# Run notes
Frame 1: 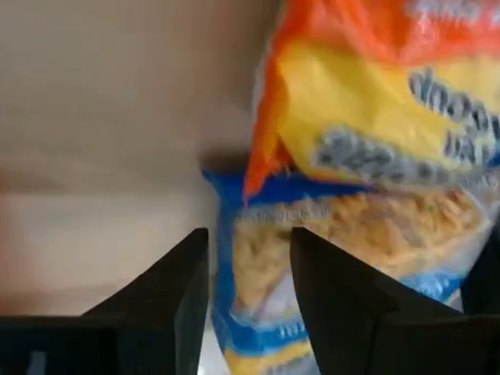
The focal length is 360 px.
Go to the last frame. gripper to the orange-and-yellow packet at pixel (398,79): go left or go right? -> Right
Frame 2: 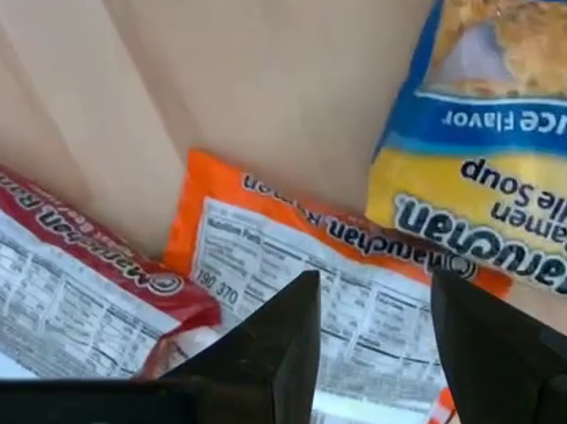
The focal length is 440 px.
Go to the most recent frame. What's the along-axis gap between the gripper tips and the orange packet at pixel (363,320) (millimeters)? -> 54 millimeters
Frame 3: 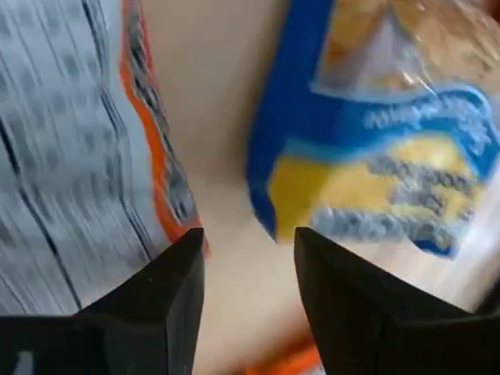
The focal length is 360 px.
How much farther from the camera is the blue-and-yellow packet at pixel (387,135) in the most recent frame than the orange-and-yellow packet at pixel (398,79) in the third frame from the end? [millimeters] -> 28 millimeters
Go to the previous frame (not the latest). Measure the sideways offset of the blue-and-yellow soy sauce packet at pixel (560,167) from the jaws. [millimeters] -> Right 68 millimeters
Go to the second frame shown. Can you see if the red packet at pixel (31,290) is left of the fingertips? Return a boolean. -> True
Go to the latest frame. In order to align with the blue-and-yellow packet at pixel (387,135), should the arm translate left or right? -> Right
